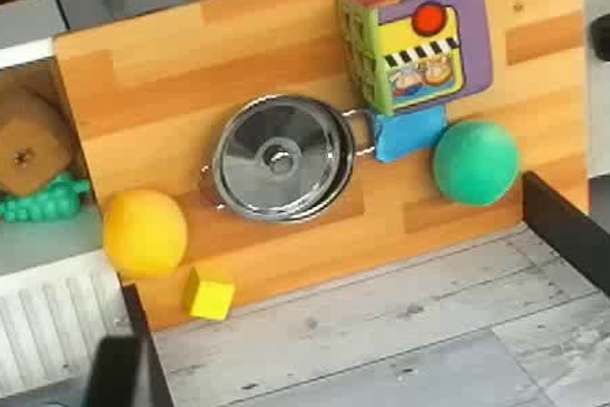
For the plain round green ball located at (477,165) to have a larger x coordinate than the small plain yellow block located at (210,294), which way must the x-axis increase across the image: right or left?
Right

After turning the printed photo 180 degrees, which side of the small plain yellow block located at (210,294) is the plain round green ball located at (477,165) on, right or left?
Left

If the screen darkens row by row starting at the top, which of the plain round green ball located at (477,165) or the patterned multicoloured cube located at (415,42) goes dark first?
The patterned multicoloured cube

